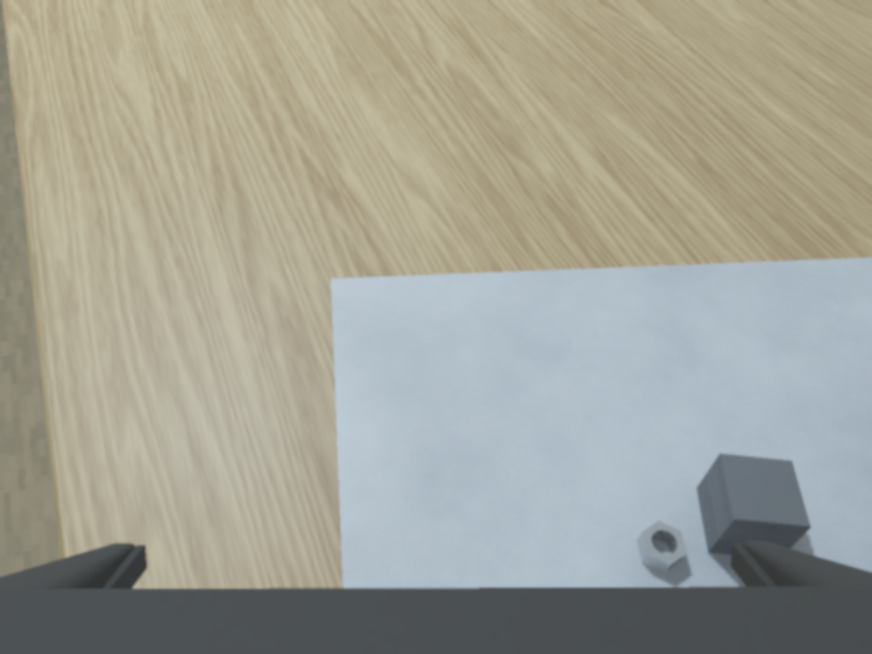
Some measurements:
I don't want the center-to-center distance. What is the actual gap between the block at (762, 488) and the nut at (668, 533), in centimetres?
1
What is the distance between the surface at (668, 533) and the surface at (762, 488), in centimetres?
3
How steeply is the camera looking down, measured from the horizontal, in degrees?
49
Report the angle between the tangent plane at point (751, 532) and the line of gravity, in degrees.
0
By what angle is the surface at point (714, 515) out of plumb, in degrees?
0
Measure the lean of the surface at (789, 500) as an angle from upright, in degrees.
90
